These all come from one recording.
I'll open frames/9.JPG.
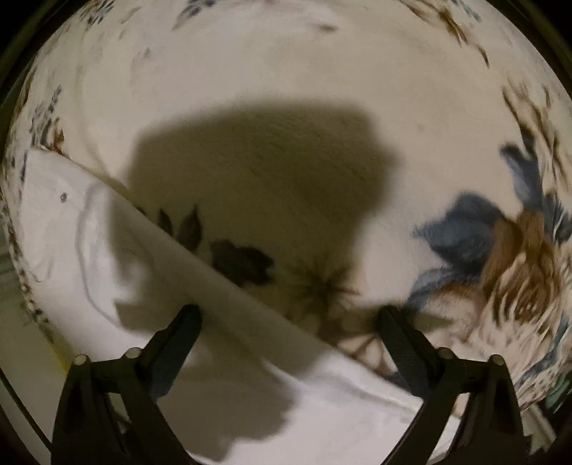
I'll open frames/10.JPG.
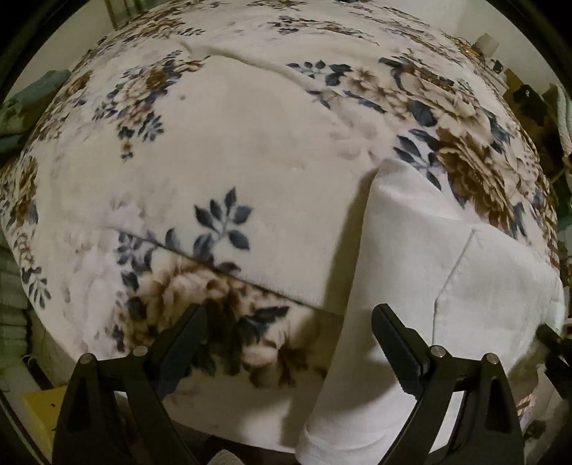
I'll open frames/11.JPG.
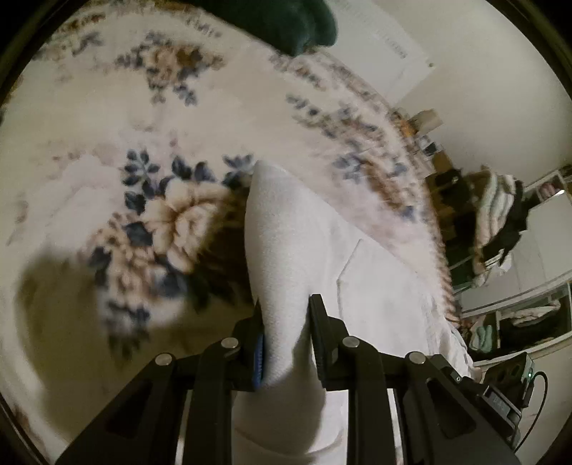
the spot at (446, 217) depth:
163.2 centimetres
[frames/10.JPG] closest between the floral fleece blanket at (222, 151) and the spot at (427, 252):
The spot at (427, 252)
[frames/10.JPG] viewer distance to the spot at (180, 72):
21.3 centimetres
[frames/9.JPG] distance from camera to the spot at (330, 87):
9.9 centimetres
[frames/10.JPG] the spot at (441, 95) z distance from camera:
21.5 centimetres
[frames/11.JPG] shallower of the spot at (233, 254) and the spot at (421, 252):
The spot at (233, 254)
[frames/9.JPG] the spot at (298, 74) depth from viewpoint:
10.1 centimetres
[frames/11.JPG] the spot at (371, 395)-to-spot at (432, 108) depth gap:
119.6 centimetres
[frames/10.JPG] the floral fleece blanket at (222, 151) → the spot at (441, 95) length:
32.8 centimetres
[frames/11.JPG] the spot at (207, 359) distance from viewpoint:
6.9 centimetres
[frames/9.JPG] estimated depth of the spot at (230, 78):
10.7 centimetres
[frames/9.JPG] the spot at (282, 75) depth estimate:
10.2 centimetres
